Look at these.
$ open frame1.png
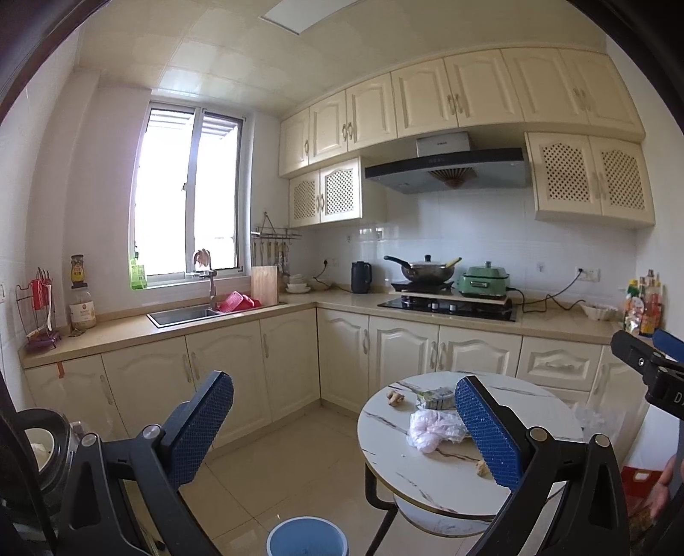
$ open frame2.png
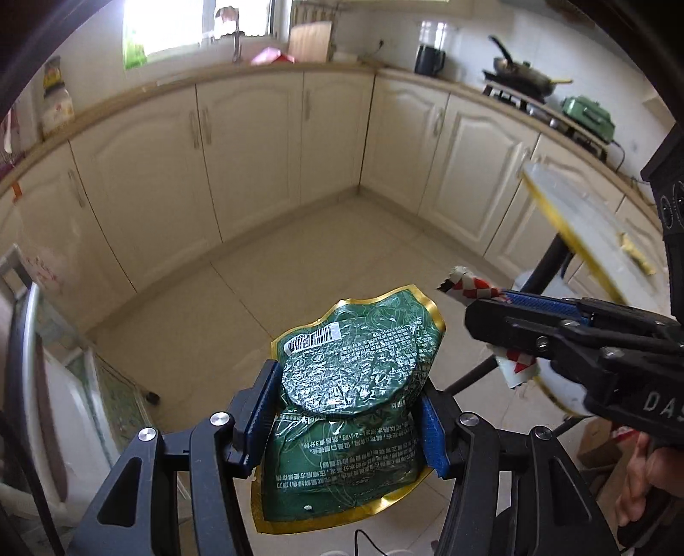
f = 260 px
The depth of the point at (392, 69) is 1.08 m.
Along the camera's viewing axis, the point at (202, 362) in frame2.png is 0.86 m out.
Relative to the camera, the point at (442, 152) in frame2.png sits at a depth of 1.18 m.
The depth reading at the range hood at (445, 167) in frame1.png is 1.31 m.
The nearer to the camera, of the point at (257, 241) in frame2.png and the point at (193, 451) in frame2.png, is the point at (193, 451) in frame2.png.
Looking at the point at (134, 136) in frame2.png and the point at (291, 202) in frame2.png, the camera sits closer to the point at (134, 136) in frame2.png.
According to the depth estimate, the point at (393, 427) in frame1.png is 0.55 m from the camera.
